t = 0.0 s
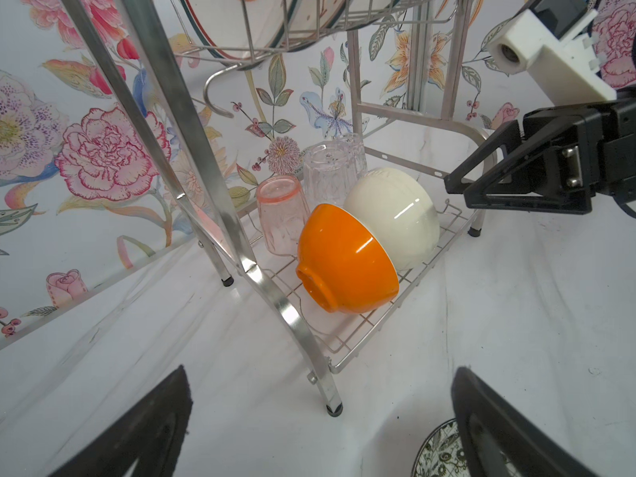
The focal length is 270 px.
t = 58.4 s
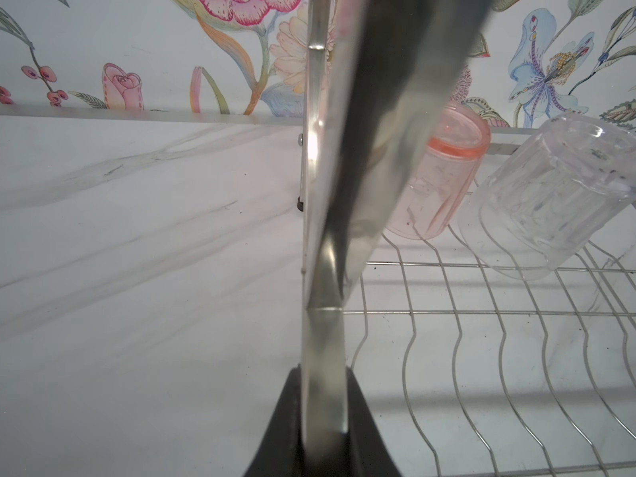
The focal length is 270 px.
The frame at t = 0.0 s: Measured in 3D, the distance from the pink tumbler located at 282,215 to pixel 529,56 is 0.26 m.
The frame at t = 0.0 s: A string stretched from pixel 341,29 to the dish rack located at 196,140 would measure 0.12 m.
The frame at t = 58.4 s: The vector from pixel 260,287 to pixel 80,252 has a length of 0.16 m.
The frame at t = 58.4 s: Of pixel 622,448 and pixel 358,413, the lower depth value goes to pixel 358,413.
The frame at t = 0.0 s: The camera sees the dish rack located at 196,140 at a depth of 0.15 m.
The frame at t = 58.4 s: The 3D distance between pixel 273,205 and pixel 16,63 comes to 0.35 m.
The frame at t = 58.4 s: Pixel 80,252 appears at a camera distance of 0.24 m.
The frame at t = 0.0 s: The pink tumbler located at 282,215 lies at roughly 0.33 m from the camera.
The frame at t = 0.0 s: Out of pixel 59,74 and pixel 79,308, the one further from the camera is pixel 79,308.
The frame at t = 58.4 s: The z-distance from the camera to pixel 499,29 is 0.36 m.
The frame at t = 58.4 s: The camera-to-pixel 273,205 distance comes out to 0.29 m.
